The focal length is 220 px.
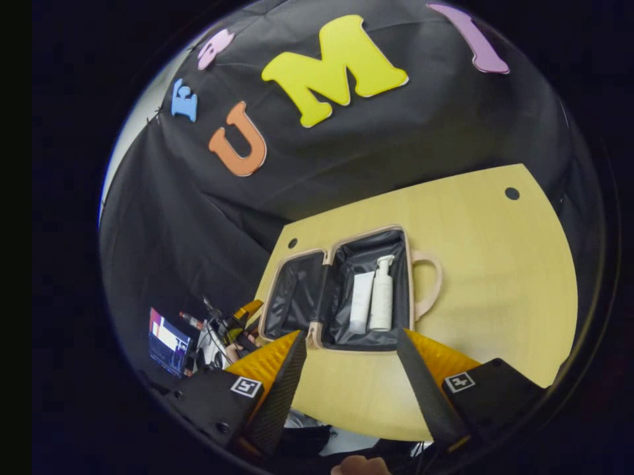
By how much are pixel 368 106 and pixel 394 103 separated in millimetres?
76

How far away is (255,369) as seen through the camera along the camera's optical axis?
90 mm

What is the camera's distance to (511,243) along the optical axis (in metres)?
0.317

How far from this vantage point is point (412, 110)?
1.338 ft

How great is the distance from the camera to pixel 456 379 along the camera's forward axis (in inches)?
2.19

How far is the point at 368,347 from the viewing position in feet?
1.179

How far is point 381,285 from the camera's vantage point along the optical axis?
40.5 centimetres

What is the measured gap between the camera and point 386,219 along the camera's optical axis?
2.063ft

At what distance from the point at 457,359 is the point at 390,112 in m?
0.601

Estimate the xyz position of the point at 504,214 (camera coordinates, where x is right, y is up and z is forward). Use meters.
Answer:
(0.466, 0.071, 0.366)

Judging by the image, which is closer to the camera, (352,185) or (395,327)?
(395,327)

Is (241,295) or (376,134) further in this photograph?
(241,295)

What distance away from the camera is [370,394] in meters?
0.303

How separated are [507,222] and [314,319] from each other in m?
0.545

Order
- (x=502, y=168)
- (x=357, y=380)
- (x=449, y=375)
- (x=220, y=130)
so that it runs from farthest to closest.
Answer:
(x=220, y=130), (x=502, y=168), (x=357, y=380), (x=449, y=375)

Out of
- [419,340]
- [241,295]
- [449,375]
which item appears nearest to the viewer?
[449,375]

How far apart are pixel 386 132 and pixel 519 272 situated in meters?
0.535

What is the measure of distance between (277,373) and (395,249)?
456mm

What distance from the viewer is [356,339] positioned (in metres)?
0.402

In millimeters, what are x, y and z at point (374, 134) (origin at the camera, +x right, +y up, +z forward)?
(154, 344, 528)

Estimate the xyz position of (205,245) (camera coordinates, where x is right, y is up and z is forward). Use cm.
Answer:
(-63.3, -4.4, 106.0)

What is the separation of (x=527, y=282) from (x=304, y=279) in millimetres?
585

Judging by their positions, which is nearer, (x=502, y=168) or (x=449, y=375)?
(x=449, y=375)
